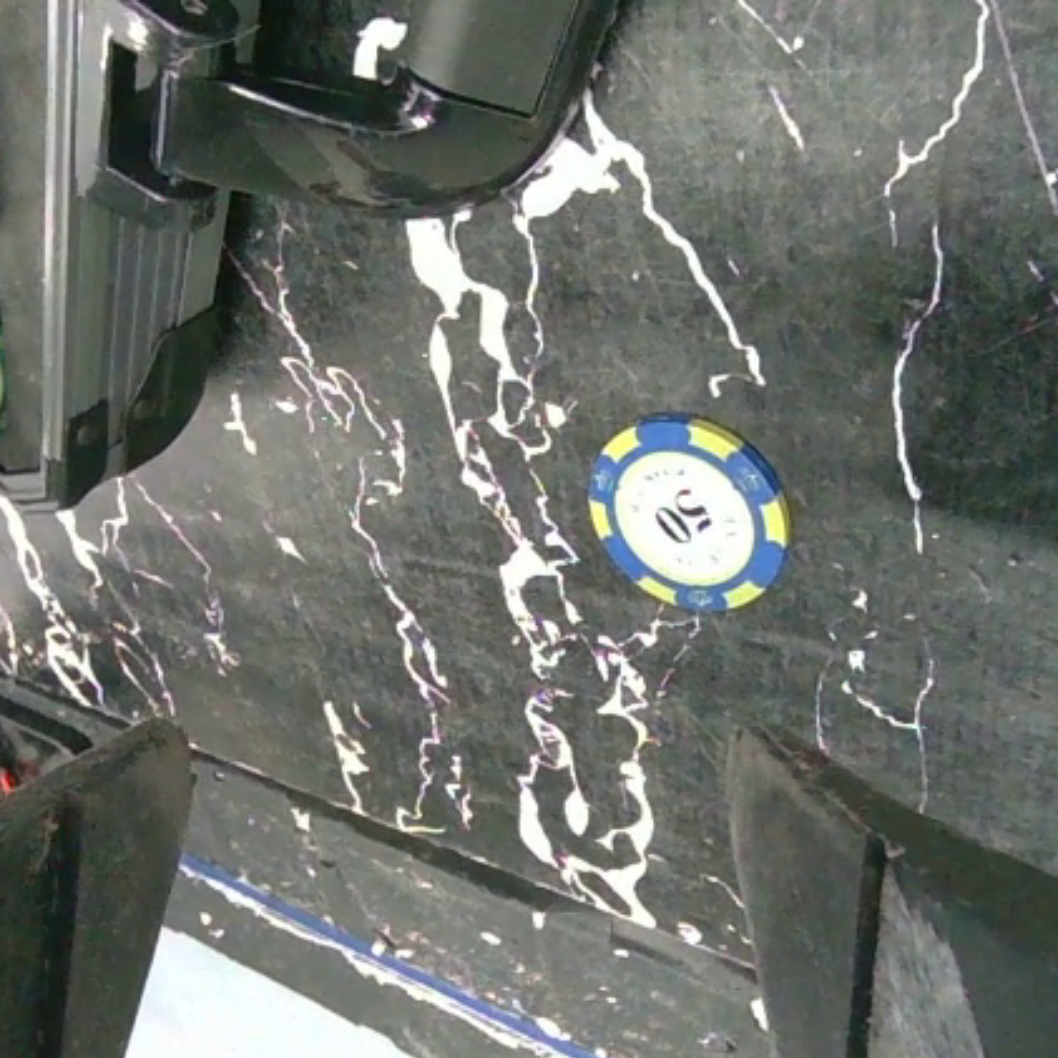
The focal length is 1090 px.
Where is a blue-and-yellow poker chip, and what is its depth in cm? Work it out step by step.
Pixel: (689, 508)
Endpoints: (615, 437), (764, 586)
Apparent span = √((764 - 615)² + (586 - 437)²) = 211 px
Physical span ≈ 3.9 cm
Depth = focal length × physical span / apparent span = 1090 × 3.9 / 211 = 20.1 cm
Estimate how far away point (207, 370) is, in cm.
24.1
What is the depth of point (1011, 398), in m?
0.161
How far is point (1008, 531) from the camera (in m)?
0.173
